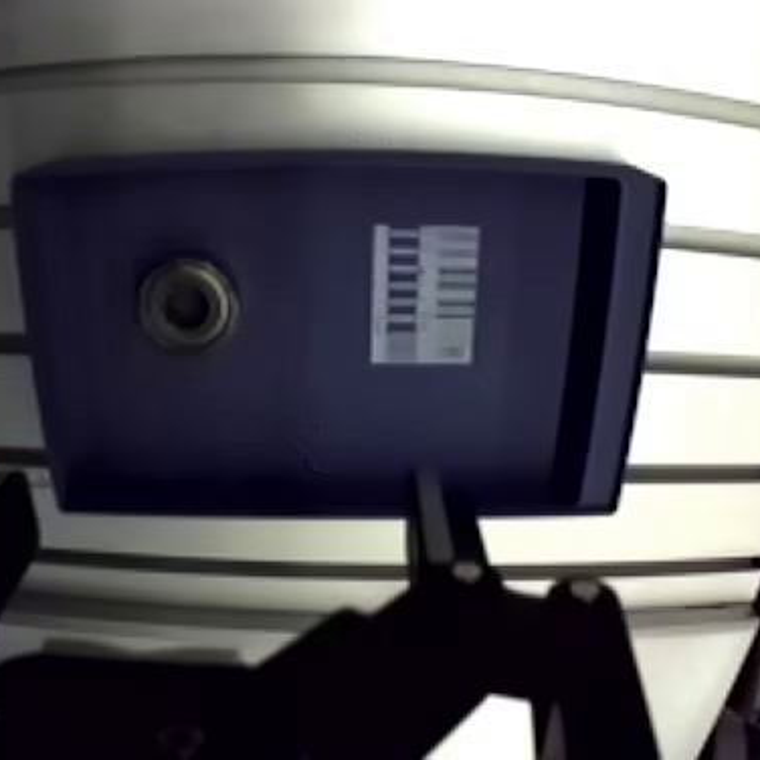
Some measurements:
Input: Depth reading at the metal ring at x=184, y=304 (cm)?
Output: 26.3cm.
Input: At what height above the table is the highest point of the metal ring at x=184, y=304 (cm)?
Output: 1.7cm.
